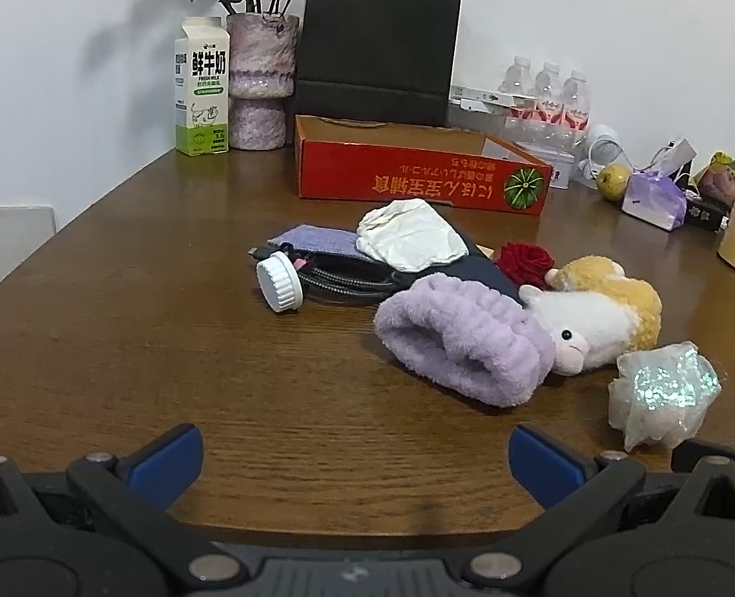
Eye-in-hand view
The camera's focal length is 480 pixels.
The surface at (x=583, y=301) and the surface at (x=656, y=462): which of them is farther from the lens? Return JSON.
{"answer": "surface at (x=583, y=301)"}
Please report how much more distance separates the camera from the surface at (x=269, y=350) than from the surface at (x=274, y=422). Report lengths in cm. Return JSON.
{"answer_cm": 5}
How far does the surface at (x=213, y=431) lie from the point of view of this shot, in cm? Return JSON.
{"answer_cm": 23}
